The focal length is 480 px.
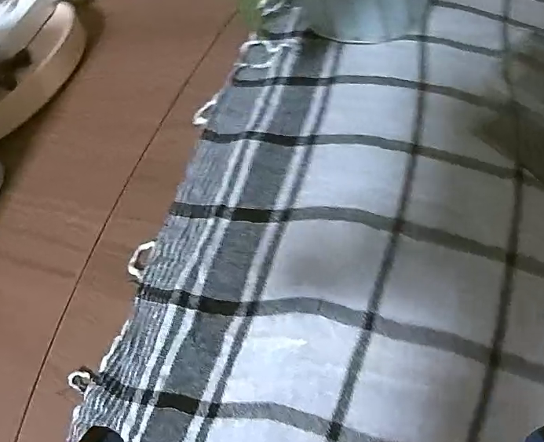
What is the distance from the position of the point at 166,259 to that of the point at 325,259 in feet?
0.287

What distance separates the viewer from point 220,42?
366 mm

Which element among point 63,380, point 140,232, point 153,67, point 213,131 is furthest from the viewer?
point 153,67

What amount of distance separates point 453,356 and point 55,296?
22.8cm

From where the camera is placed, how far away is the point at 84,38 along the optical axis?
0.406 meters

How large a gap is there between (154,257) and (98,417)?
92mm

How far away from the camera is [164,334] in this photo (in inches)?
9.21

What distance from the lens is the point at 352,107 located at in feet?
0.950

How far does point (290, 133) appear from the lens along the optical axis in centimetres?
28.7

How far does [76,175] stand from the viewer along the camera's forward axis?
1.060 feet

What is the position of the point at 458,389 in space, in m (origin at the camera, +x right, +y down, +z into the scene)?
(0.082, 0.073, 0.191)

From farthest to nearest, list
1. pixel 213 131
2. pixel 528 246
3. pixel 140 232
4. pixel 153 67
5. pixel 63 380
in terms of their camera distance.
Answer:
pixel 153 67 → pixel 213 131 → pixel 140 232 → pixel 63 380 → pixel 528 246

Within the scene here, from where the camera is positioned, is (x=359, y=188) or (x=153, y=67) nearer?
(x=359, y=188)

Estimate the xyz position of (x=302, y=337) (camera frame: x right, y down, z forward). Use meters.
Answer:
(0.014, 0.054, 0.219)

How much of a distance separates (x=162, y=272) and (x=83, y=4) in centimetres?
38.4

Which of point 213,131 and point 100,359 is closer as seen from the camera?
point 100,359

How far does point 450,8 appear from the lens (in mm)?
330

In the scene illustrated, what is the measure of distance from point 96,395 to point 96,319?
46 millimetres

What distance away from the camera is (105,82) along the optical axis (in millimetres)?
374

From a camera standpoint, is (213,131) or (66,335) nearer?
(66,335)

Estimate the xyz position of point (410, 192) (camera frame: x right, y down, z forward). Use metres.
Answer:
(0.073, -0.016, 0.248)

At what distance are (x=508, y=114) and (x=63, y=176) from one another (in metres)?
0.298

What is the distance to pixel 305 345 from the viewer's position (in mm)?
217
